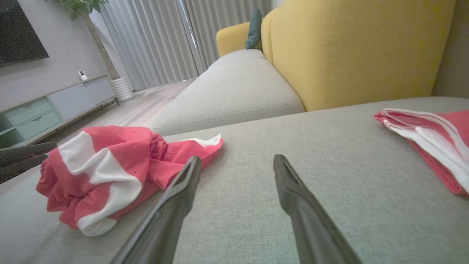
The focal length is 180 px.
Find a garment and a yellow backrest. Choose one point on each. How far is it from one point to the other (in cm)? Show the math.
Garment: pixel (116, 163), depth ≈ 21.1 cm
Yellow backrest: pixel (354, 50), depth ≈ 41.5 cm
Difference across the image ≈ 48.7 cm
Depth difference = 41.5 - 21.1 = 20.4 cm
Total distance = √(difference across the image² + depth difference²) = √(48.7² + 20.4²) = 52.8 cm
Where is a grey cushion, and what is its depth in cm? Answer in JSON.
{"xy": [240, 92], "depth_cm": 66.3}
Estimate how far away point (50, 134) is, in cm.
199.4
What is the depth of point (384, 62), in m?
0.417
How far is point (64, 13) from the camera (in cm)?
244.5
